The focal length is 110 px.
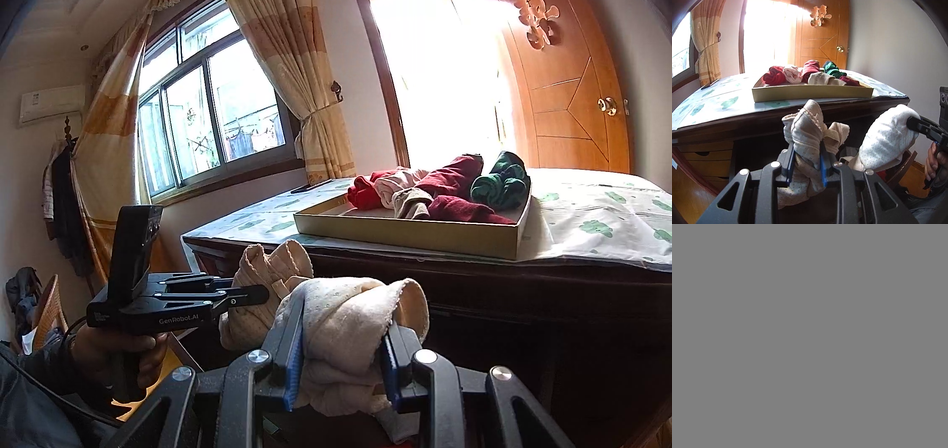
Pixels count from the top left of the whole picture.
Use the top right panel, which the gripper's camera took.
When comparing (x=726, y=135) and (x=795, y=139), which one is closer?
(x=795, y=139)

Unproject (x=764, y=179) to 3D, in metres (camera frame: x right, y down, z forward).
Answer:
(-0.028, 0.040, 0.056)

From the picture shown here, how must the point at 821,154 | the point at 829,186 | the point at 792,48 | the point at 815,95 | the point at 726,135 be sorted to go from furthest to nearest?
1. the point at 792,48
2. the point at 815,95
3. the point at 726,135
4. the point at 821,154
5. the point at 829,186

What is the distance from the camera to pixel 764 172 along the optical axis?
62mm

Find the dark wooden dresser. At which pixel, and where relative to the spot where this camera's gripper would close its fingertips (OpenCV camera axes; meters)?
(758, 124), offset (-0.087, -0.023, 0.042)

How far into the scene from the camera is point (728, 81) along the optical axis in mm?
420

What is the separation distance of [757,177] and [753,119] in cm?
12.0

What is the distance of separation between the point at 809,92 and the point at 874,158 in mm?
168

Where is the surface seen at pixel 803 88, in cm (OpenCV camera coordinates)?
(-0.9, -5.7, 20.1)

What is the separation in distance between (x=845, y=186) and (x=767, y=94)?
19.3 cm

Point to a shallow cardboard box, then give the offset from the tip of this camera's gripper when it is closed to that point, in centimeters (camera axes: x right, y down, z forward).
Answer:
[810, 94], offset (0.5, -8.3, 8.2)

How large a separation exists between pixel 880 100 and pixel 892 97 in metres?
0.11

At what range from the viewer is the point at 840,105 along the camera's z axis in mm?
223

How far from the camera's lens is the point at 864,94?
0.24 metres

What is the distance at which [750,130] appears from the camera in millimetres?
172

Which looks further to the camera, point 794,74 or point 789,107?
point 794,74

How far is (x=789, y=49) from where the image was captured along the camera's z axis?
140.3cm

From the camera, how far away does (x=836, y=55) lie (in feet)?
3.28

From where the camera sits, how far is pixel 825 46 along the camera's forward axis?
1015 mm
